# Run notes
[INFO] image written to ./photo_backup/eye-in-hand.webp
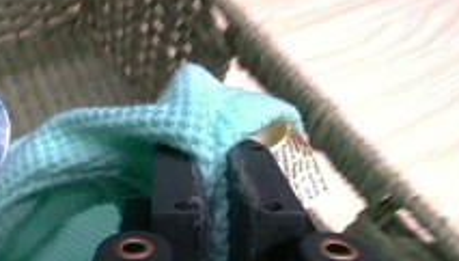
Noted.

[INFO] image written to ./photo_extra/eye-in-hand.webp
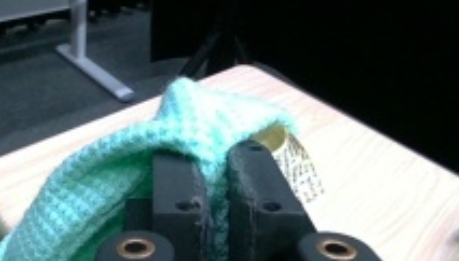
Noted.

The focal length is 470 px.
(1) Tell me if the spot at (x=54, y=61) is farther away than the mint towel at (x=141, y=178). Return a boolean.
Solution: True
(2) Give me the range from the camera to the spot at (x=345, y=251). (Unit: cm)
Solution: 7.4 cm.
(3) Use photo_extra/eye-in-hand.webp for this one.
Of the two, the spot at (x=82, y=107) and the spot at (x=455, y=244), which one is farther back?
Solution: The spot at (x=82, y=107).
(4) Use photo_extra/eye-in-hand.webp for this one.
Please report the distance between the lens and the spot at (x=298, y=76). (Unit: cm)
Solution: 177.8 cm.
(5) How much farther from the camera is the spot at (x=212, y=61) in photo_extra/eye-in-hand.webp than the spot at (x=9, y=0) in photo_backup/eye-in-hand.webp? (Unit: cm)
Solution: 162.8 cm.
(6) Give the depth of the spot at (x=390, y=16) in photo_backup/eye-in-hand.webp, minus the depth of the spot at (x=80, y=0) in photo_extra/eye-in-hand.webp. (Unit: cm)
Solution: -145.8 cm.
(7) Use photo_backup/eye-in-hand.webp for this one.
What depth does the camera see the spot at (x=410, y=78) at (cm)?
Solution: 38.4 cm.
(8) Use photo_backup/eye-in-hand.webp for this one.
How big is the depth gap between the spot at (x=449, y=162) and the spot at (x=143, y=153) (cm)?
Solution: 22.9 cm.
